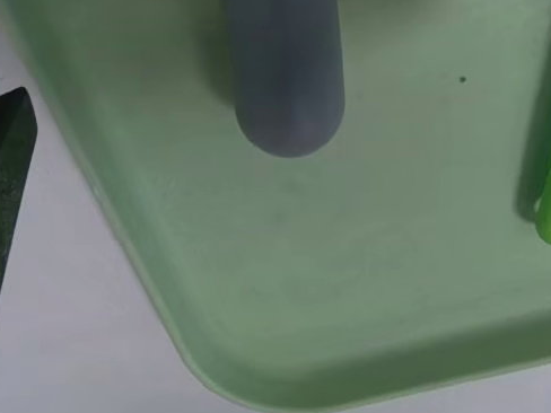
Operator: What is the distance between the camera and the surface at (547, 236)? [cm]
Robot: It's roughly 18.4 cm from the lens.
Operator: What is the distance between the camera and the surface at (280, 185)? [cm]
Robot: It's roughly 18.4 cm from the lens.
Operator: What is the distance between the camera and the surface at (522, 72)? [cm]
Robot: It's roughly 16.8 cm from the lens.
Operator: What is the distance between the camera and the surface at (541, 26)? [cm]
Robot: It's roughly 16.1 cm from the lens.
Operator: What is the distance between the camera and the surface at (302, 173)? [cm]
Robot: It's roughly 18.2 cm from the lens.
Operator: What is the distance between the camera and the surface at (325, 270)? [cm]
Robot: It's roughly 20.0 cm from the lens.
